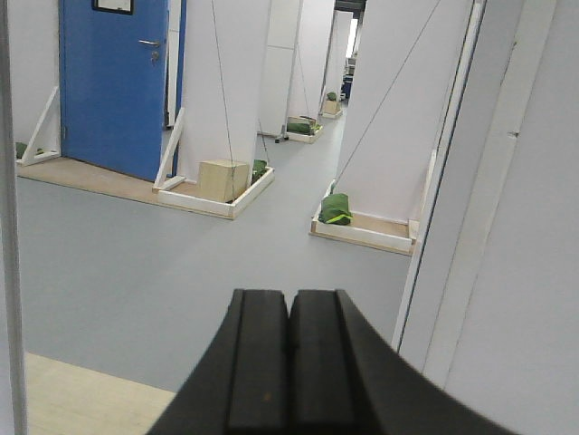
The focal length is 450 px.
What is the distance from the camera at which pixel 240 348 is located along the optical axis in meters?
0.087

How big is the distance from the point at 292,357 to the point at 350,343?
0.012 metres

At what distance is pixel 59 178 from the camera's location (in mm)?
3191

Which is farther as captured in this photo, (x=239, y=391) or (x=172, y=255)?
(x=172, y=255)

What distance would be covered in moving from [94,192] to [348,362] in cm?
325.9

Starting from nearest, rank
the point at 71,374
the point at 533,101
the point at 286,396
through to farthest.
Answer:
the point at 286,396
the point at 533,101
the point at 71,374

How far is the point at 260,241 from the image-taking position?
8.641ft

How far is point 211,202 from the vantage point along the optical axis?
2919 mm

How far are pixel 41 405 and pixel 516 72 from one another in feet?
4.745

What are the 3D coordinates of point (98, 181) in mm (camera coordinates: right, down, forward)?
(-1352, -138, 3229)

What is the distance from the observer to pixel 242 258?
238.4 centimetres

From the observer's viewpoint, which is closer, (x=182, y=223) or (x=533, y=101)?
(x=533, y=101)

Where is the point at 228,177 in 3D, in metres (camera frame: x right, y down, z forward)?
(-0.385, -0.158, 2.954)

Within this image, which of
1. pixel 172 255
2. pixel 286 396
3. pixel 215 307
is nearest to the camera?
pixel 286 396

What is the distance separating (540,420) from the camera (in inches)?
20.57

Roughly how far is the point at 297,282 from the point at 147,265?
732 mm

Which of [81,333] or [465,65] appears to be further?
[81,333]

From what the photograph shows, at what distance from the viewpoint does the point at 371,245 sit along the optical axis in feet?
9.135

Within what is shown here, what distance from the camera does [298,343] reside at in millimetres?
90

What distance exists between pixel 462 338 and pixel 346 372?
0.485 m

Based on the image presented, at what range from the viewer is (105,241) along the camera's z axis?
2.379 meters

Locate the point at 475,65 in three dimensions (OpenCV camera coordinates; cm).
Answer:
(18.3, -13.1, 43.6)
